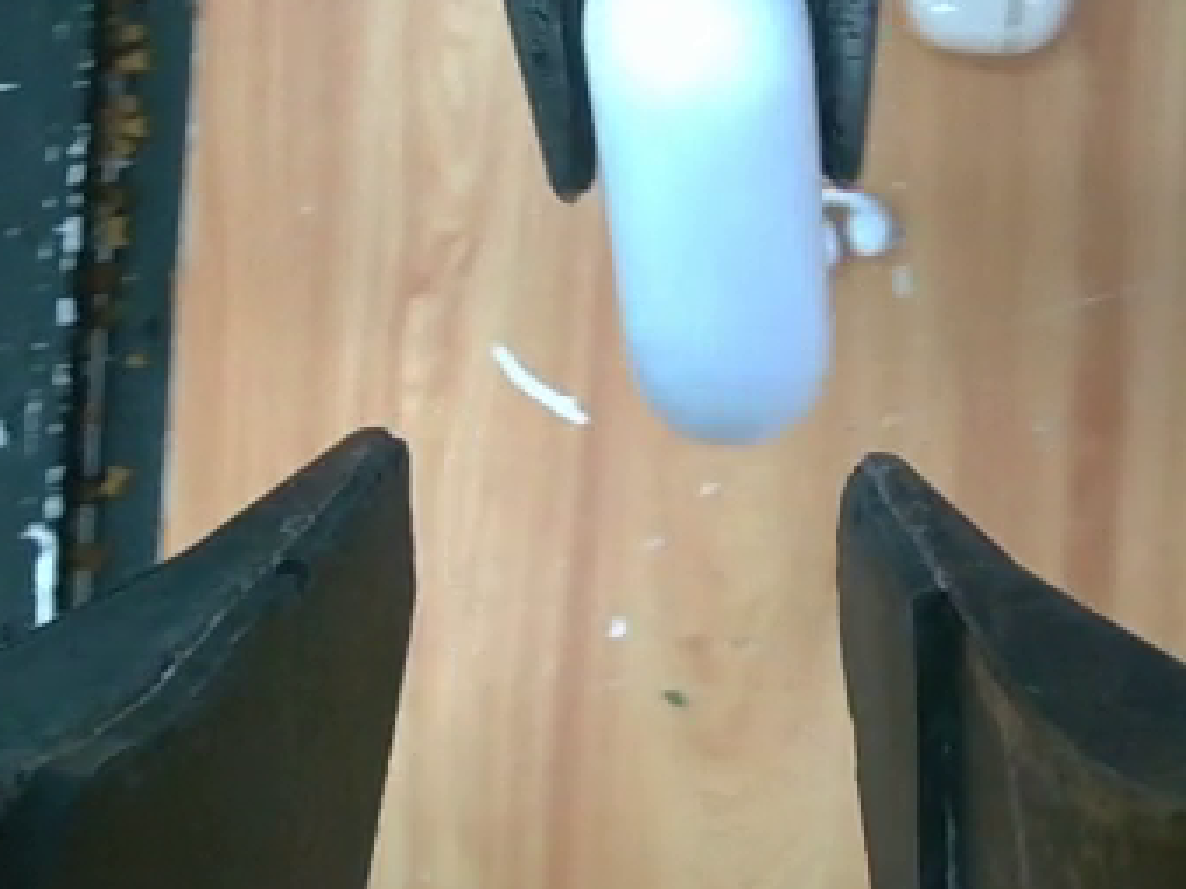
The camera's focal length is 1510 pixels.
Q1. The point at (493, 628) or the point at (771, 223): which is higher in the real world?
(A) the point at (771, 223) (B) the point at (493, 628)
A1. A

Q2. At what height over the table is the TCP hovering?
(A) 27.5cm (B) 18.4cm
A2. A

